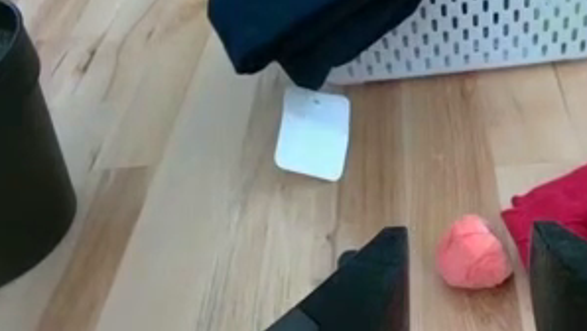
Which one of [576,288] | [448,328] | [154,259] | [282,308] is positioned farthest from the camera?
[154,259]

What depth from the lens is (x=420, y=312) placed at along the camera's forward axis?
256 mm

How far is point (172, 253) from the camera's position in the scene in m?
0.31

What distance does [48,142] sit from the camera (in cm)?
31.0

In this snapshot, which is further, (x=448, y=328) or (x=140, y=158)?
(x=140, y=158)

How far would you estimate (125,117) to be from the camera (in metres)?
0.40

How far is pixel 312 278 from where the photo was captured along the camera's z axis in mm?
281

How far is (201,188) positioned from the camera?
0.34 m

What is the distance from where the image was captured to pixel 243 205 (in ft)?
1.06

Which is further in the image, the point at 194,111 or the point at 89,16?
the point at 89,16

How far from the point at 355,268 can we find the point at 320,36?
0.23 m

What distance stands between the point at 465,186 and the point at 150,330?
0.503ft

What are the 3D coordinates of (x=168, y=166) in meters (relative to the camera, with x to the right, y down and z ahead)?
(-0.065, 0.000, 0.357)

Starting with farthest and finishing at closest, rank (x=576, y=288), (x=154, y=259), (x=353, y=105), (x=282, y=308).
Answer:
(x=353, y=105) → (x=154, y=259) → (x=282, y=308) → (x=576, y=288)

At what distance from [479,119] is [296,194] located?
10.6cm

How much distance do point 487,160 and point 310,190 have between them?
90 mm

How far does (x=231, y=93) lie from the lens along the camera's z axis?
1.301ft

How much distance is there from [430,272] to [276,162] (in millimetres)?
95

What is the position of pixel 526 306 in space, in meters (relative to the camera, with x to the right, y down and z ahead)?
(0.093, 0.057, 0.245)

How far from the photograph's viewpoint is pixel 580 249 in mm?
88

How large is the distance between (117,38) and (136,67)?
0.160 feet

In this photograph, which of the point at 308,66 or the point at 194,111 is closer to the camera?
the point at 308,66

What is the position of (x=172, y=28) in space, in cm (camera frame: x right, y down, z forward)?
(-8.4, -9.8, 47.2)
